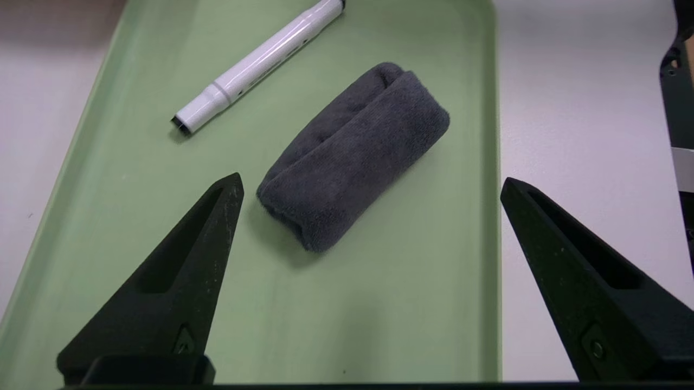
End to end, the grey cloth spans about 11 centimetres.
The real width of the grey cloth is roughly 6 centimetres.
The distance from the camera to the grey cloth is 19 centimetres.
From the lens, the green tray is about 21 centimetres away.
